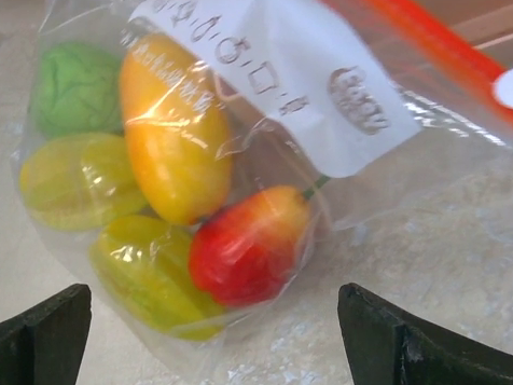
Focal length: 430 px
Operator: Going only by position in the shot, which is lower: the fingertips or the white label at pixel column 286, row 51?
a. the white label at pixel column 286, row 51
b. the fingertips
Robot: b. the fingertips
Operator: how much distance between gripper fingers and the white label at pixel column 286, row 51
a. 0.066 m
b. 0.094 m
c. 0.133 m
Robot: b. 0.094 m
